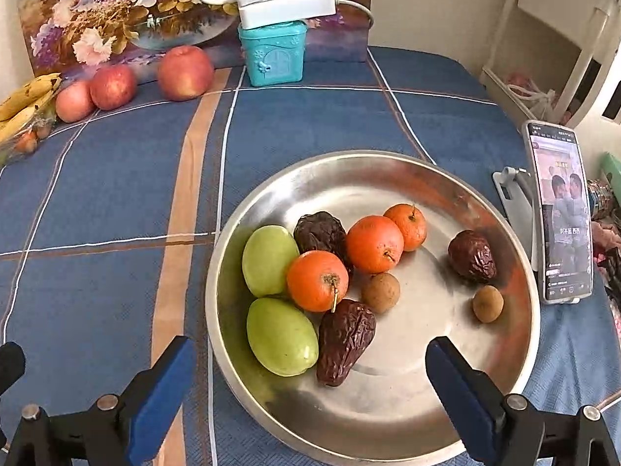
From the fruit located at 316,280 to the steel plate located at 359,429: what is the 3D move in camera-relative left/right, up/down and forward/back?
2.6 cm right, 9.0 cm down and 0.7 cm back
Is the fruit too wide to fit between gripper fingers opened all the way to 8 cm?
nope
